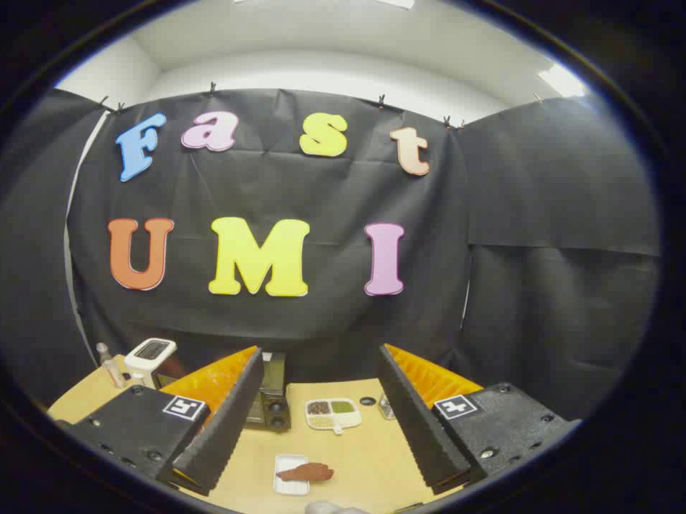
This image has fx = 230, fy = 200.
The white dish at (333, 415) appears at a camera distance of 511 millimeters.
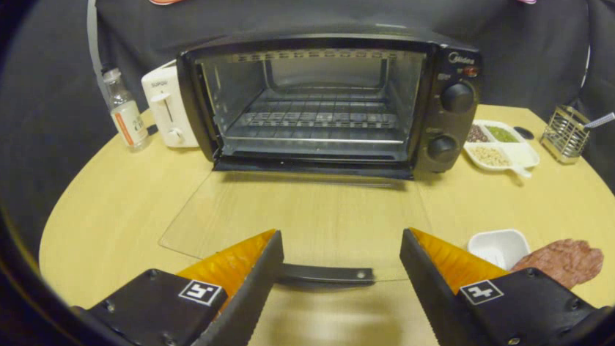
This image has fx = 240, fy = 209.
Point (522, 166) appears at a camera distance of 261 millimeters.
